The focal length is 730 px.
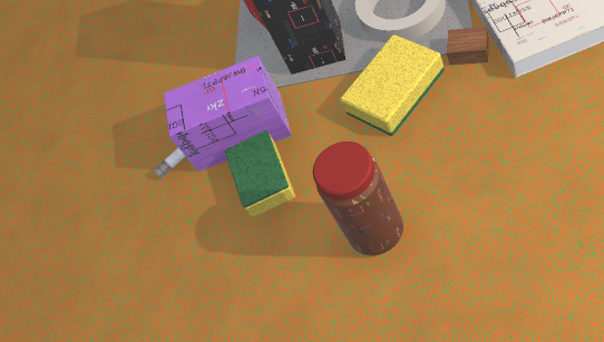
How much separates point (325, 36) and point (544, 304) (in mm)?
394

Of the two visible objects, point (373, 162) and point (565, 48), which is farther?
point (565, 48)

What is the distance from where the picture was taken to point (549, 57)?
0.80 m

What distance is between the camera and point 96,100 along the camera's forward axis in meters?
1.02

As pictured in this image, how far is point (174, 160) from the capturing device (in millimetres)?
900

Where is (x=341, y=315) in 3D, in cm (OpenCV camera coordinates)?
(4.0, 14.4, 73.9)

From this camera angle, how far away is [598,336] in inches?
25.57

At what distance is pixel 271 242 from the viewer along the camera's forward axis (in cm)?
80.9

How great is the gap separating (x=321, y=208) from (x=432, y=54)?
0.714ft

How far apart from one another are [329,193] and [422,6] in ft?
1.10

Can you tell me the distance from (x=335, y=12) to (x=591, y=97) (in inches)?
12.99

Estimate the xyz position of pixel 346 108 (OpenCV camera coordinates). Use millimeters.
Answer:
(51, -72, 850)

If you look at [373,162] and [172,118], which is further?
[172,118]

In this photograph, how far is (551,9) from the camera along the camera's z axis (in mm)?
813

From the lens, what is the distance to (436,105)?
2.730ft

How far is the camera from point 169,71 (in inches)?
39.39
